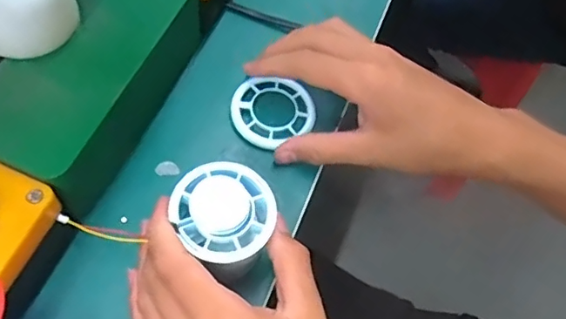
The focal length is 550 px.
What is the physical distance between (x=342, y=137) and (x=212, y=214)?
0.337 feet

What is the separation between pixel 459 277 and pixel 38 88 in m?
0.992

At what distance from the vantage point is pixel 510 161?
32.1 centimetres

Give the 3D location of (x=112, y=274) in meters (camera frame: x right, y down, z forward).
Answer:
(-0.101, 0.069, 0.325)

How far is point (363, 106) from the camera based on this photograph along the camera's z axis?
1.077ft

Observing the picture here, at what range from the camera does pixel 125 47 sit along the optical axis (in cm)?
31.3

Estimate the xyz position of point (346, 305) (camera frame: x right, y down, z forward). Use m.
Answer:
(0.062, 0.144, 0.539)

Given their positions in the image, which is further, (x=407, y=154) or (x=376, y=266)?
(x=376, y=266)

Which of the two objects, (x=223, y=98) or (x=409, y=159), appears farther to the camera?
(x=223, y=98)

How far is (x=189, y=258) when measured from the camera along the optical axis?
0.266 metres

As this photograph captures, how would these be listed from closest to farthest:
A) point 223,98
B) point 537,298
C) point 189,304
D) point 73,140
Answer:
point 189,304
point 73,140
point 223,98
point 537,298

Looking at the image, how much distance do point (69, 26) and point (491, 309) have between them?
1.034 meters

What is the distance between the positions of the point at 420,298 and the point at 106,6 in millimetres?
977

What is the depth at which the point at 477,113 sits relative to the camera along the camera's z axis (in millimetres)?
329

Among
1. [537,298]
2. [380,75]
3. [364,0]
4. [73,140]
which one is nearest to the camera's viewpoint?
[73,140]

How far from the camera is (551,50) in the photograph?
730 mm

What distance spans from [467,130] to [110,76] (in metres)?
0.207

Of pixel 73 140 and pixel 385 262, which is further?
pixel 385 262

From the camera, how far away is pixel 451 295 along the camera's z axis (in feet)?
3.681

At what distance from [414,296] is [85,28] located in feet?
3.217

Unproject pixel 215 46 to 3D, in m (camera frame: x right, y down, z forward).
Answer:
(-0.050, -0.084, 0.407)

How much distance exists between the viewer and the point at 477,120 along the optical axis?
326mm

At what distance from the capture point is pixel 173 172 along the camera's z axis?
34.7 centimetres
